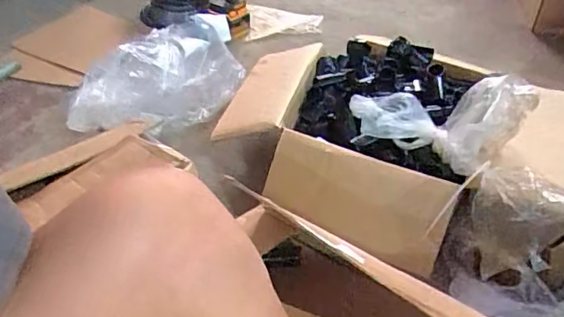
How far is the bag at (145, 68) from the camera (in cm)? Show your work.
Edges: (67, 125), (244, 67)
Real size ≈ 36.3 cm
Size in the image = sqrt((244 - 67)^2 + (125 - 67)^2) = 186 px
Focal length ≈ 520 px
Distance = focal length * real size / size in the image = 520 * 36.3 / 186 = 101.5 cm
